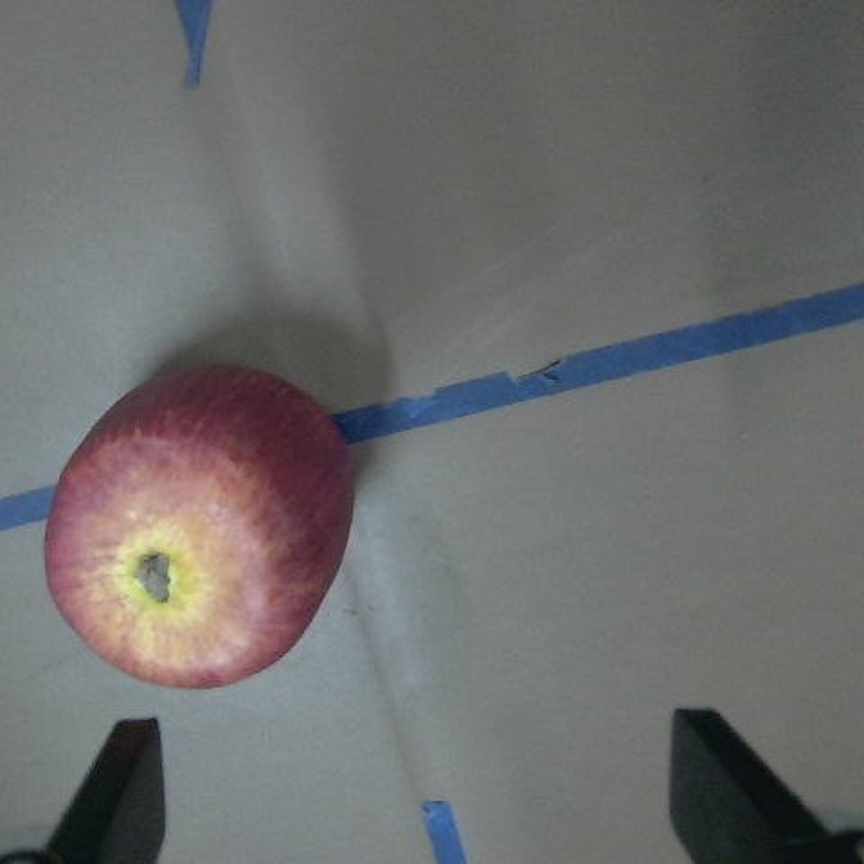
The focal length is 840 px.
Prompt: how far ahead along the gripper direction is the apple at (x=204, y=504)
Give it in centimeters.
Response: about 3.8 centimeters

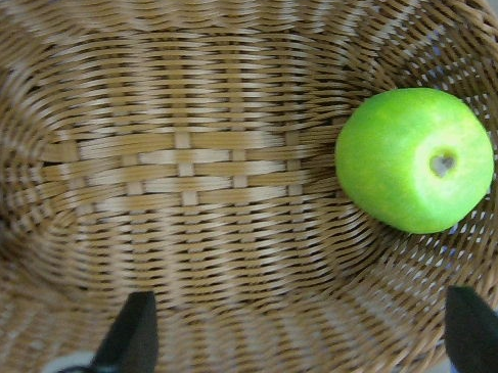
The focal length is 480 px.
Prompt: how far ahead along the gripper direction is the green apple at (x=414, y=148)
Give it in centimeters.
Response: about 8.5 centimeters

